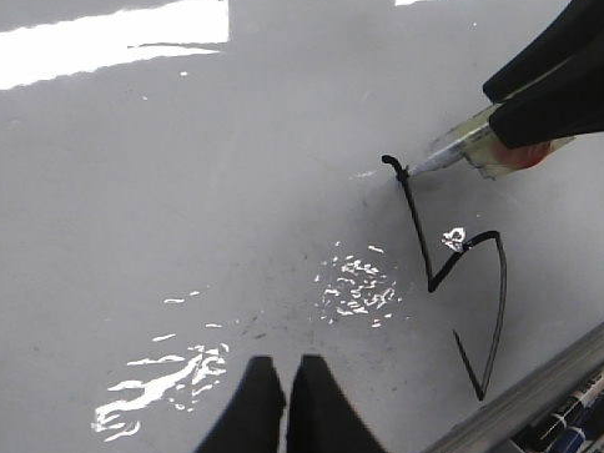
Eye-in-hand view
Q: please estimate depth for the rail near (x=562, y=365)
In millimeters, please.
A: 357
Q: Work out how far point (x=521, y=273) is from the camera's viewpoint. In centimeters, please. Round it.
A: 36
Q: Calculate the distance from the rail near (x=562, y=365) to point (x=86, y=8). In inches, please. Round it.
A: 12
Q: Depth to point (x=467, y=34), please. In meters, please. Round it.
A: 0.38
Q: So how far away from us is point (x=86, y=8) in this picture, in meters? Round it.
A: 0.26
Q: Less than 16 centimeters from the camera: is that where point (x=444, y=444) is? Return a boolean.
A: false
